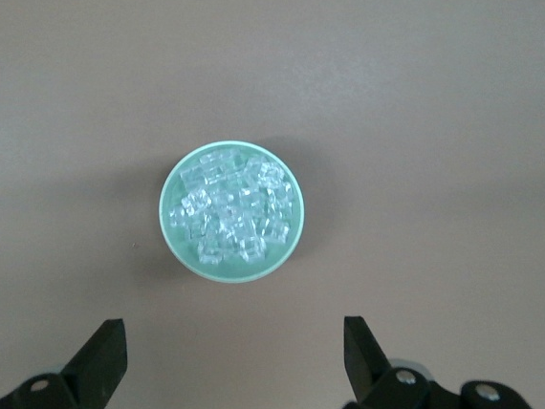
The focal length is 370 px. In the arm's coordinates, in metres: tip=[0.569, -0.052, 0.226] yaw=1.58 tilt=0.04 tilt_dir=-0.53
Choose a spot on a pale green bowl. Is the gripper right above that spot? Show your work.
Pale green bowl: pixel (234, 269)
Going straight down, the gripper lands at: (250, 219)
Offset right in the picture ≈ -0.016 m
Offset up in the picture ≈ -0.050 m
Picture right, in the arm's axes = (cos(yaw), sin(yaw)) = (cos(1.58), sin(1.58)) = (-0.009, 1.000)
Picture up, in the arm's axes = (-sin(yaw), cos(yaw)) = (-1.000, -0.009)
Move = offset right * picture right + offset up * picture up = -0.016 * (-0.009, 1.000) + (-0.050) * (-1.000, -0.009) = (0.050, -0.016) m
New position = tip + move = (0.569, -0.052) + (0.050, -0.016) = (0.619, -0.068) m
Distance to move = sqrt(0.050^2 + (-0.016)^2) = 0.052 m
Lined up (within 0.02 m)? 0.052 >= 0.02, so no
